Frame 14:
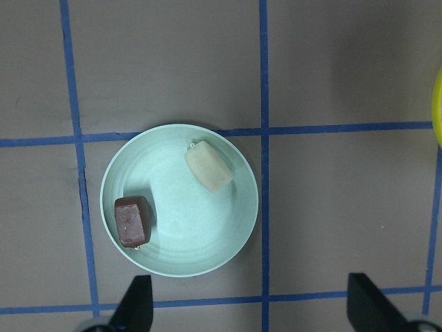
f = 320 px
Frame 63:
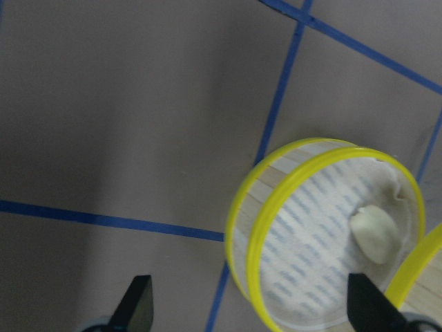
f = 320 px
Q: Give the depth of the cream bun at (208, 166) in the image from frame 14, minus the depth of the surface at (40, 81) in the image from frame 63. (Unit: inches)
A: 5.5
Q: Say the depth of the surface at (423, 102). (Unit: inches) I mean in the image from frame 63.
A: 15.8
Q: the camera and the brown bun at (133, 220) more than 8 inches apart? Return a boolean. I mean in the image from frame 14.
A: True
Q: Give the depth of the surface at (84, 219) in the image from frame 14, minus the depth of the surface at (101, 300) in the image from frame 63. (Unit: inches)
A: 4.6
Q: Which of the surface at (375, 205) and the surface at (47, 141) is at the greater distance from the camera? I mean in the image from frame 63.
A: surface at (375, 205)
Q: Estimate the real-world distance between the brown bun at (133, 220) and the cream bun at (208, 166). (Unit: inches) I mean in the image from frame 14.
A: 4.4
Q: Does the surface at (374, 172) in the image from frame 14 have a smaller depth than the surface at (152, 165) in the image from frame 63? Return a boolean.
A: False
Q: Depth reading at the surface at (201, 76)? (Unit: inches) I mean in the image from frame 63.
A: 11.6
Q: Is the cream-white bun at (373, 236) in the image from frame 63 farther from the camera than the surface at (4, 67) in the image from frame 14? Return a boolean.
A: False
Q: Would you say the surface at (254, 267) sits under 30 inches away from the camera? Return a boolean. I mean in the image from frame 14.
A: True
